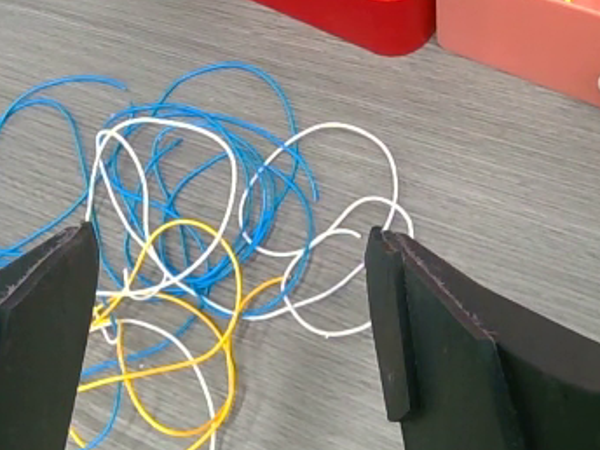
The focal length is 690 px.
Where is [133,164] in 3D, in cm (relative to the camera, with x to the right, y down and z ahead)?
(-9.3, -3.4, 37.5)

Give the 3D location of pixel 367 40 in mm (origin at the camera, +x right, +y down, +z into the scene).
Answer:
(35, -98, 362)

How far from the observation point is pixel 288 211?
13.84 inches

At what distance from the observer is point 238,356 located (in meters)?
0.33

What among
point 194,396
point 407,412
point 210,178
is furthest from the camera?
point 210,178

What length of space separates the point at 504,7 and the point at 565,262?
0.391 ft

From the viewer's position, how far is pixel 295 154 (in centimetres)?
35.9

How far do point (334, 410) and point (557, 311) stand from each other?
10.9 cm

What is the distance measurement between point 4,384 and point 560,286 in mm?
277

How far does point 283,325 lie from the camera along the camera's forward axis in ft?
1.10

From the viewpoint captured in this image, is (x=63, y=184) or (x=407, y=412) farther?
(x=63, y=184)

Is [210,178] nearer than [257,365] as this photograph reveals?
No

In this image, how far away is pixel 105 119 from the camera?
387mm

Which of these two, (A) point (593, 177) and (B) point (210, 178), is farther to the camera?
(B) point (210, 178)

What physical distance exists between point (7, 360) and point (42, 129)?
327 mm

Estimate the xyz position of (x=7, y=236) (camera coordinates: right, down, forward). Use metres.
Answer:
(-0.165, 0.007, 0.375)

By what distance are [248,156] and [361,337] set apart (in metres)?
0.11

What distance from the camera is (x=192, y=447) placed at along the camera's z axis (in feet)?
1.01

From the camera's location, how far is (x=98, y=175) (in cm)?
37.6

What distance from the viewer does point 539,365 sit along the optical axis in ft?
0.26

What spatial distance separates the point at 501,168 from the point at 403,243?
0.22 metres

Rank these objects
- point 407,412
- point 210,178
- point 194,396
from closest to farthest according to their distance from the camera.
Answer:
1. point 407,412
2. point 194,396
3. point 210,178

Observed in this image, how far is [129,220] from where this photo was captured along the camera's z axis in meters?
0.36
